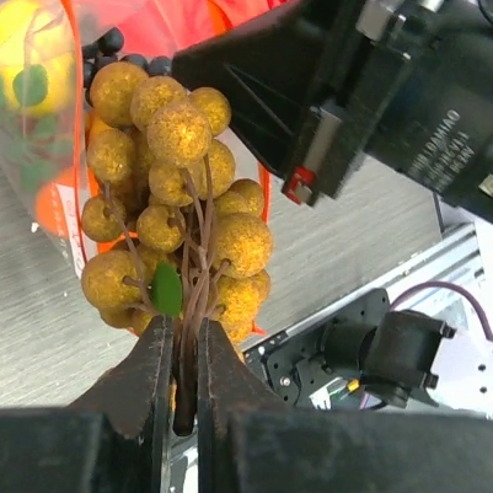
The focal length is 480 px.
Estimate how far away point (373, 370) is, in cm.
45.8
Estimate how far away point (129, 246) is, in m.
0.19
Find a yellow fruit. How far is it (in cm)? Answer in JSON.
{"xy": [112, 87], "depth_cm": 19.4}
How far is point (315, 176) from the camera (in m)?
0.19
